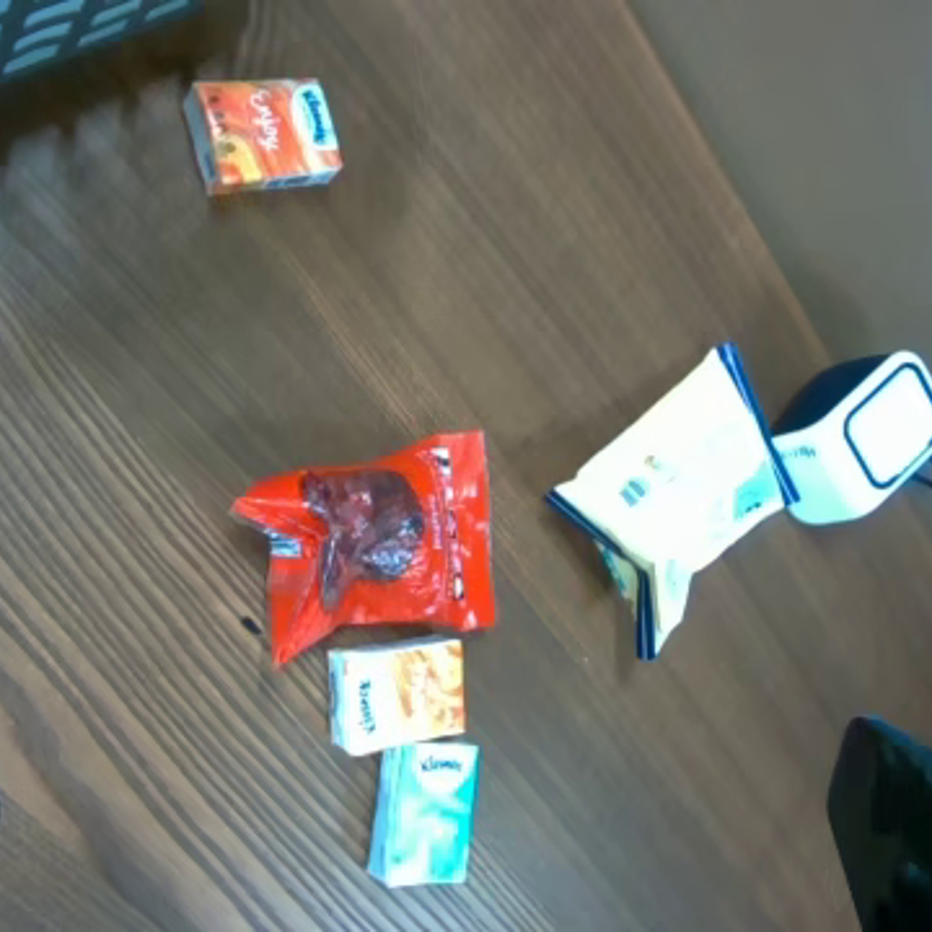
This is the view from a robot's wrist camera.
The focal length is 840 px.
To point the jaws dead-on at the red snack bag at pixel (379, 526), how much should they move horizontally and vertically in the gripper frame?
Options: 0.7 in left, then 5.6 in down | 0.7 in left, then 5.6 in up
0.7 in left, then 5.6 in down
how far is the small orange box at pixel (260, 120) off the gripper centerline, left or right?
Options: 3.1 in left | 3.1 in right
3.1 in left
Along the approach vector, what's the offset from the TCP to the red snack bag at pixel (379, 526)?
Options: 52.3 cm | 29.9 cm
29.9 cm
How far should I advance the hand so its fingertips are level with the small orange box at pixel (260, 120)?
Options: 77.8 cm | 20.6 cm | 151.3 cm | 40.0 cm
40.0 cm
